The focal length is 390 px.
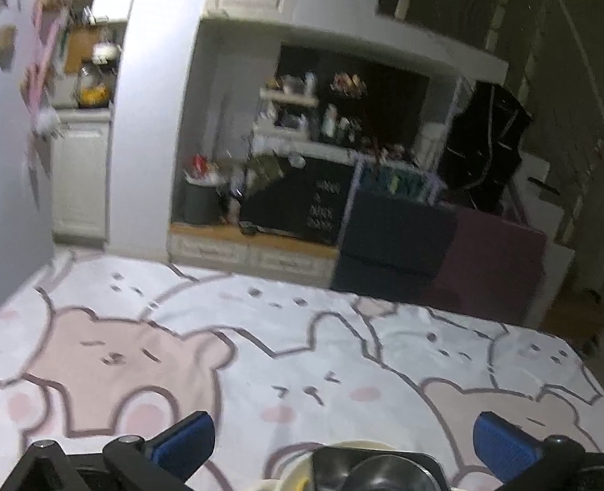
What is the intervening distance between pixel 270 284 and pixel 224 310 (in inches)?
5.67

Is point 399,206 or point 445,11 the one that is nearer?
point 399,206

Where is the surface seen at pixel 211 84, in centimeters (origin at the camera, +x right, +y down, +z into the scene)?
(-61.3, -109.1, 243.8)

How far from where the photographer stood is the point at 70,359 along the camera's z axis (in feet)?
1.613

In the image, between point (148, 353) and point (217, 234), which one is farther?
point (217, 234)

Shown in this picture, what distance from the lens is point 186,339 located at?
59.1 centimetres

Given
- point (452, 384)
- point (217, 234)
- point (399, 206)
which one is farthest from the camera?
point (217, 234)

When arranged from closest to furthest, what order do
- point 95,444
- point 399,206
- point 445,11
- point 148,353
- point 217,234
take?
point 95,444 < point 148,353 < point 399,206 < point 445,11 < point 217,234

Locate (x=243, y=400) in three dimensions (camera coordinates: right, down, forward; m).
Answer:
(-0.082, 0.202, 0.490)

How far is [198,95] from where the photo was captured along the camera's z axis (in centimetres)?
228.1

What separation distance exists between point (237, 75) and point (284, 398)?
2405mm

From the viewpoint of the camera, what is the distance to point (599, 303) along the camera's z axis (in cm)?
267.6

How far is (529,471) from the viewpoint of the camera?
2.54 inches

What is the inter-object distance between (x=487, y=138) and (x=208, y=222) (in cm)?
171.9

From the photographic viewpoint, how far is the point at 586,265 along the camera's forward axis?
263.9 centimetres

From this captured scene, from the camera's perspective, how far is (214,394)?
19.39 inches

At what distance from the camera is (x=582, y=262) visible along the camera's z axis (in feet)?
8.670

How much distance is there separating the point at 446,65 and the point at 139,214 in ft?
6.550

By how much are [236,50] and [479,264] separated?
6.740 feet

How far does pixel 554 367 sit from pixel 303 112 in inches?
77.05

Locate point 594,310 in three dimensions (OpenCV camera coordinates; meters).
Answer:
(2.427, 0.434, 2.592)

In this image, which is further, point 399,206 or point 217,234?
point 217,234

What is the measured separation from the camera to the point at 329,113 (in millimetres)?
2227
